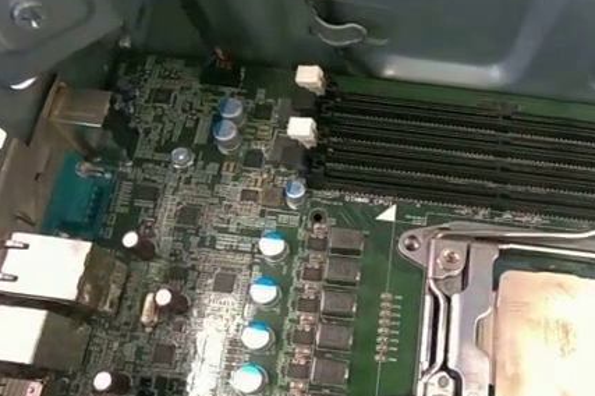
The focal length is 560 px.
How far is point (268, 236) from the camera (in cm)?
17.4
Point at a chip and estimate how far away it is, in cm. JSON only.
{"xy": [343, 271], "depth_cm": 17.3}
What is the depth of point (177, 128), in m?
0.19
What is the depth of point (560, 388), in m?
0.16
